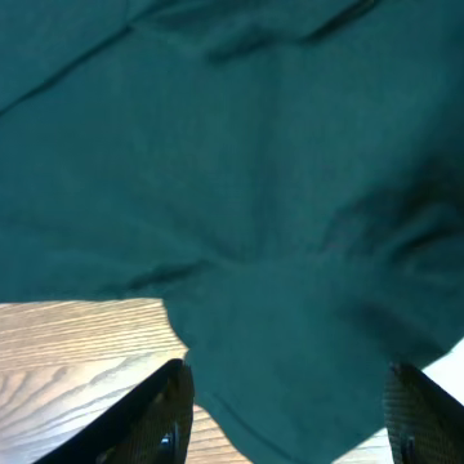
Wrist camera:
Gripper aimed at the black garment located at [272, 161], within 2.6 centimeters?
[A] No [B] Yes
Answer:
B
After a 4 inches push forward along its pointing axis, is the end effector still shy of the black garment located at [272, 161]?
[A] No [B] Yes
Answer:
B
